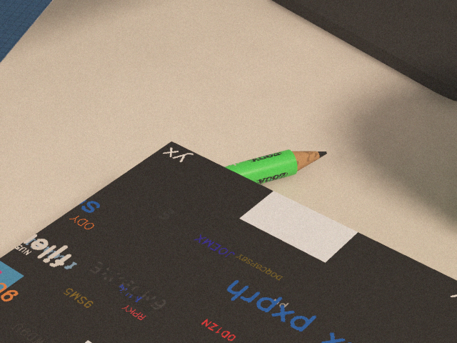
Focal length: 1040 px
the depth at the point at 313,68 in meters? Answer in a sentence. The depth is 0.460 m.
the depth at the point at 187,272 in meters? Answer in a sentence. The depth is 0.302 m.
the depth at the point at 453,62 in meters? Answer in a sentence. The depth is 0.447 m.
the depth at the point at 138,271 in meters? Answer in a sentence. The depth is 0.302 m.
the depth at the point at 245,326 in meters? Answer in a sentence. The depth is 0.285 m.
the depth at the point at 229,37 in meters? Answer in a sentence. The depth is 0.480 m.
